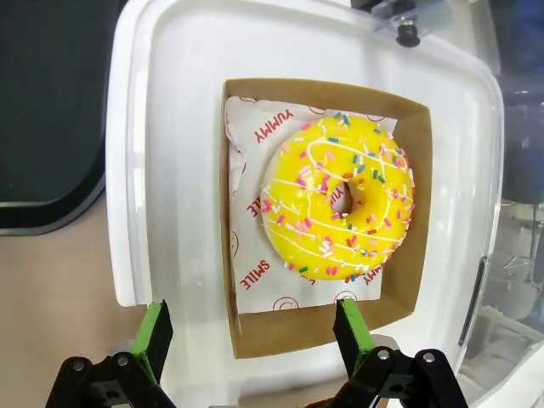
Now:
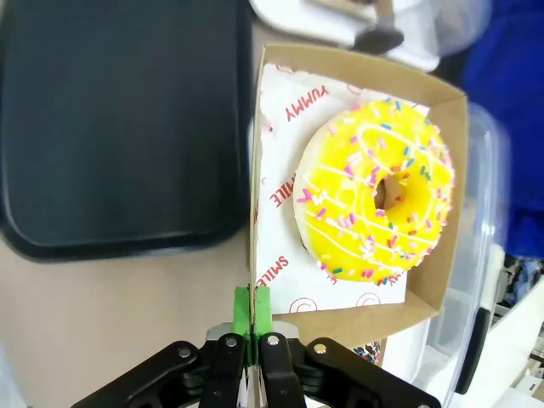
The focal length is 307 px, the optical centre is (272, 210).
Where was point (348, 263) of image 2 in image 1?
moved
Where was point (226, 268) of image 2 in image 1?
[87, 271]
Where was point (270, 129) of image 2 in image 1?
moved
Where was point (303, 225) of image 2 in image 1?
moved
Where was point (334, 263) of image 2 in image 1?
moved
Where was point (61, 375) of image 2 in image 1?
out of view
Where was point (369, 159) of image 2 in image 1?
moved
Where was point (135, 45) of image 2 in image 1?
out of view
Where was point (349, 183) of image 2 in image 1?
moved
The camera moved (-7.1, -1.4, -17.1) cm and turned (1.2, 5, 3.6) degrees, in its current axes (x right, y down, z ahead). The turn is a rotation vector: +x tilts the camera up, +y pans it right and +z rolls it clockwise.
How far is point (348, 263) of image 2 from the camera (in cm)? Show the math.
In image 1: it moved, so can't triangulate
Depth ~ 13.0 cm
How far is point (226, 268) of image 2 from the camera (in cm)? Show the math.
In image 1: (87, 271)
Lens distortion: too large to triangulate
Depth ~ 31.5 cm
